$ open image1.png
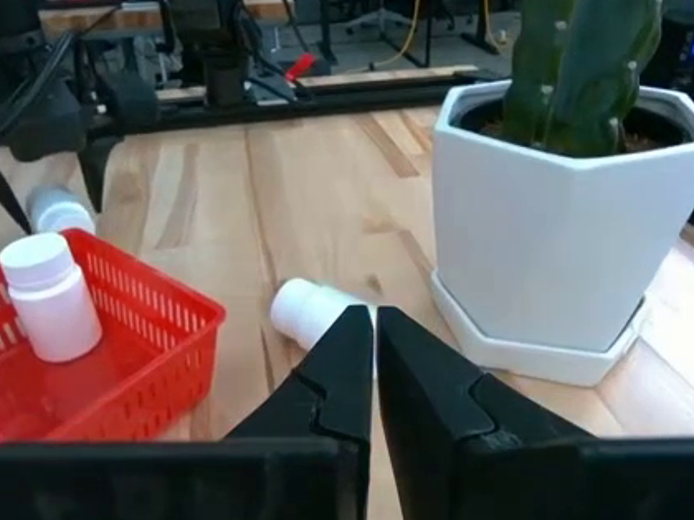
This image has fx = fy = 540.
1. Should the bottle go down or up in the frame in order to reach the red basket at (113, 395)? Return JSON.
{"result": "down"}
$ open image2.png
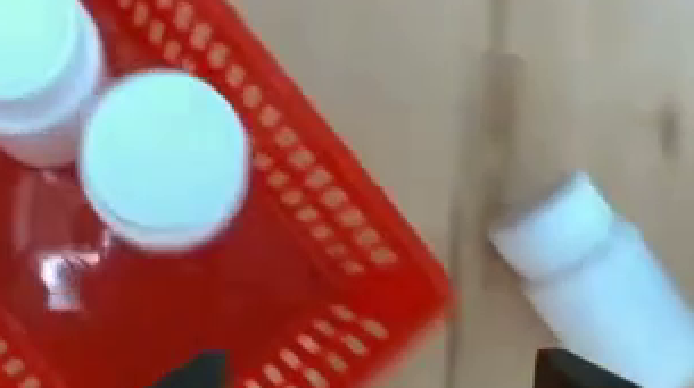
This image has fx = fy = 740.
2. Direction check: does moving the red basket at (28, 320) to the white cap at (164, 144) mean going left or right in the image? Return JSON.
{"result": "right"}
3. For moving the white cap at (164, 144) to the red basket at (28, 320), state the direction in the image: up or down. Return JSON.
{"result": "down"}
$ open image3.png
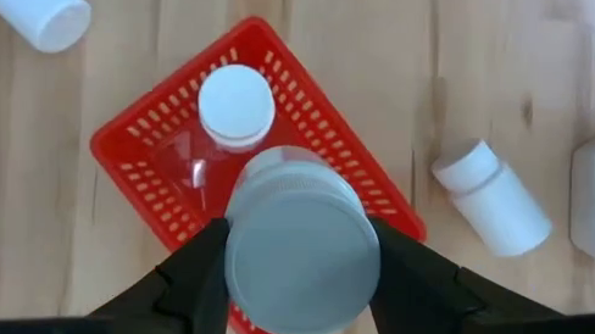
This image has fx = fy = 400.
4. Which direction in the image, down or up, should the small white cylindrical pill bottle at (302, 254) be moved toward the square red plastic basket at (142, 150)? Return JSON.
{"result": "up"}
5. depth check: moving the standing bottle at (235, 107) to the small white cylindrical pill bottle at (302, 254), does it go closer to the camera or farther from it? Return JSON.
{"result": "closer"}
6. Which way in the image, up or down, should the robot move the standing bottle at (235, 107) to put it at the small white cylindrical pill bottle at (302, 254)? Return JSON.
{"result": "down"}
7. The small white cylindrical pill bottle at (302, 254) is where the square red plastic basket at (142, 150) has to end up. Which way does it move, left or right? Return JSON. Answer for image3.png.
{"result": "right"}
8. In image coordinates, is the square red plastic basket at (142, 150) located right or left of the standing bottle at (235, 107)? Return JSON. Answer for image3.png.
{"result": "left"}
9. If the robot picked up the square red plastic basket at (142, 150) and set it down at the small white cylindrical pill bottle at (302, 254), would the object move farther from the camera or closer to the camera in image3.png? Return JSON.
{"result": "closer"}
